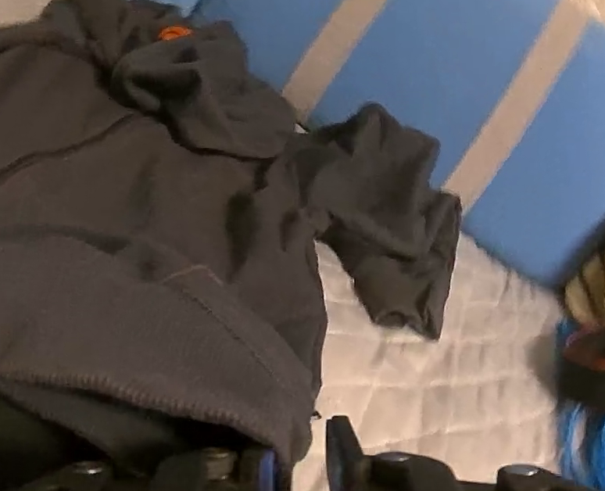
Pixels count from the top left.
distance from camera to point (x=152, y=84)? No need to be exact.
Point (x=152, y=84) sits about 52 cm away.
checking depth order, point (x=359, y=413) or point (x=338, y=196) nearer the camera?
Closer: point (x=359, y=413)
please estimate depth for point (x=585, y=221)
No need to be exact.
Somewhere near 65 cm.
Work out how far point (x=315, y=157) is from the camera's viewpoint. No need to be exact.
Point (x=315, y=157) sits about 56 cm away.
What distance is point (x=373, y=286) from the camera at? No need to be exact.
Estimated at 49 cm.
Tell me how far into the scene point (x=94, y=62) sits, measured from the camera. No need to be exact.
About 54 cm from the camera.
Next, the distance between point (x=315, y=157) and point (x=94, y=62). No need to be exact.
Roughly 24 cm in a straight line.
